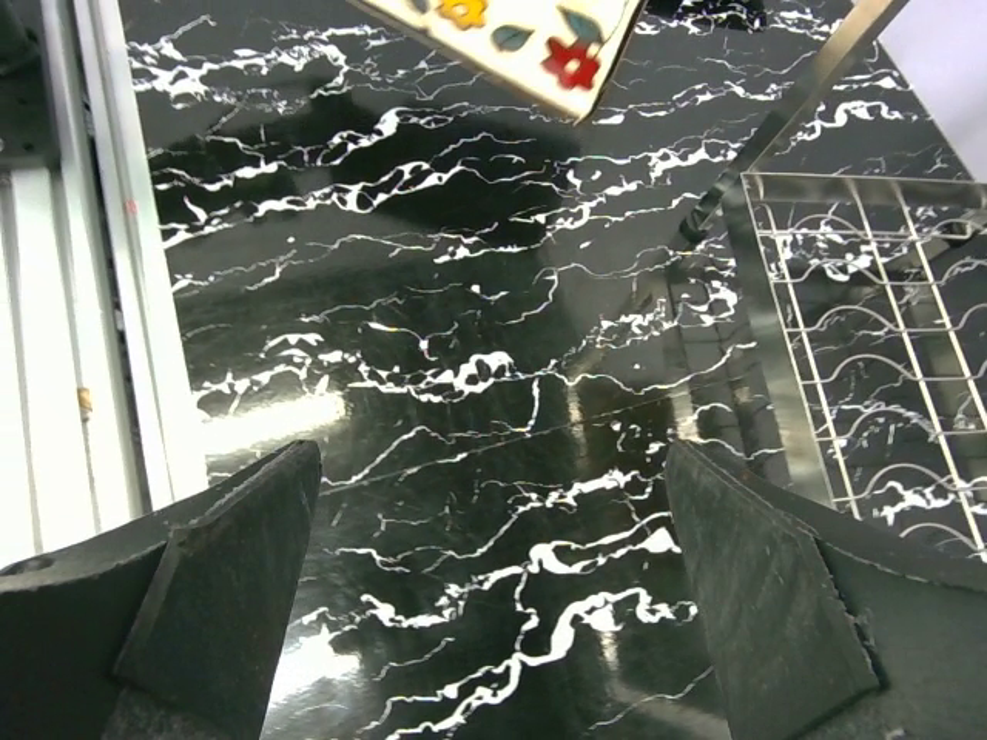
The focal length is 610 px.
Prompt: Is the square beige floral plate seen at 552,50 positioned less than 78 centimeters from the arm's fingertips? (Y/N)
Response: Y

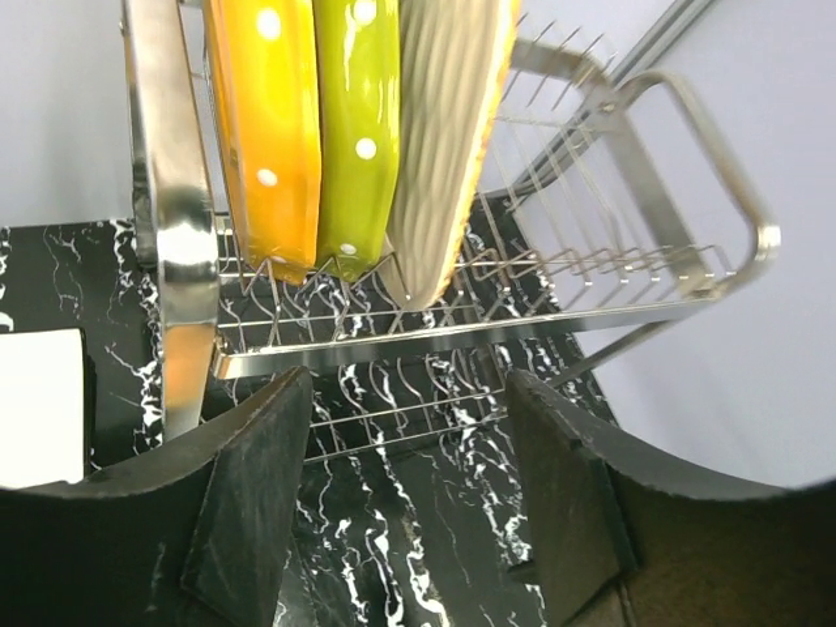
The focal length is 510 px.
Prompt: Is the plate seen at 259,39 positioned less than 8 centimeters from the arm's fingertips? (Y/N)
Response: N

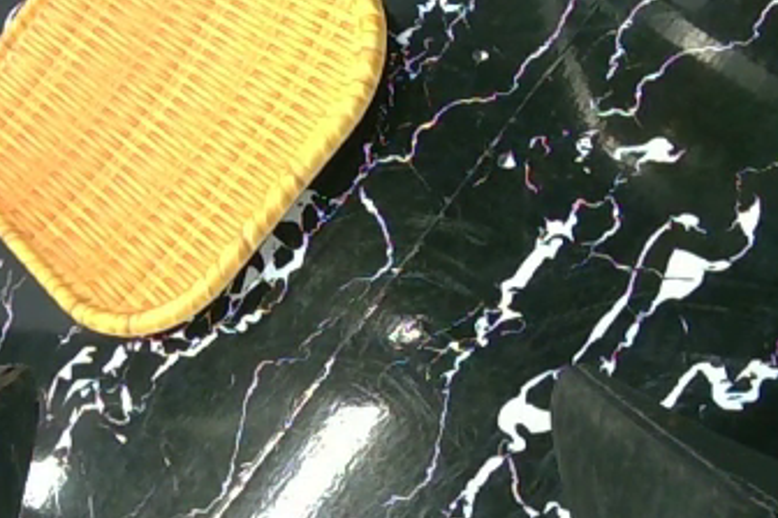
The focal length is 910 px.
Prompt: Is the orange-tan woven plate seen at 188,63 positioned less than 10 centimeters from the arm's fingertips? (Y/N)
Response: N

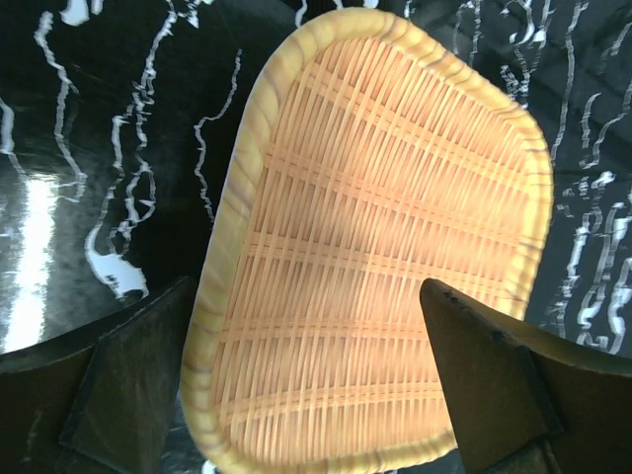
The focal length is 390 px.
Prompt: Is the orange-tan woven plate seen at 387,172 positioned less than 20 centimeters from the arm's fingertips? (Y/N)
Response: Y

